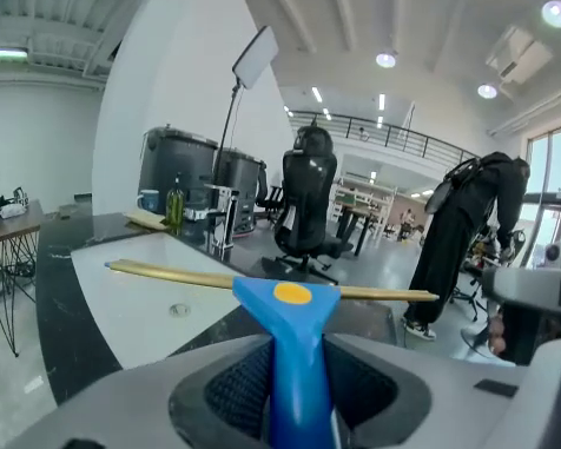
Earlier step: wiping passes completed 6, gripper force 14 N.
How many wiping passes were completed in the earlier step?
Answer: 6 passes
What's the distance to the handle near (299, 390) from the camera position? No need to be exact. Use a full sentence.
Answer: Relative to the camera, the handle near (299, 390) sits at a depth of 7 cm.
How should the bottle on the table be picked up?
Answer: Grip it gently but firmly around its body and keep it upright so it doesn't tip or slip.
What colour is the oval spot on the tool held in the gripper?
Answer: Yellow-orange
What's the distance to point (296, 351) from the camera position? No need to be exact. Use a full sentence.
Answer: The camera is separated from point (296, 351) by 9 cm.
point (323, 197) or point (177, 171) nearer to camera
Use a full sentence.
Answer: In this photo, of point (323, 197) and point (177, 171), the one closer to the camera is point (323, 197).
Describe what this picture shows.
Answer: A gripper holds a blue T-shaped tool with a long gold-coloured bar over a dark tabletop with a white panel, while a person in dark clothes leans over in a bright open workspace with a black office chair behind.
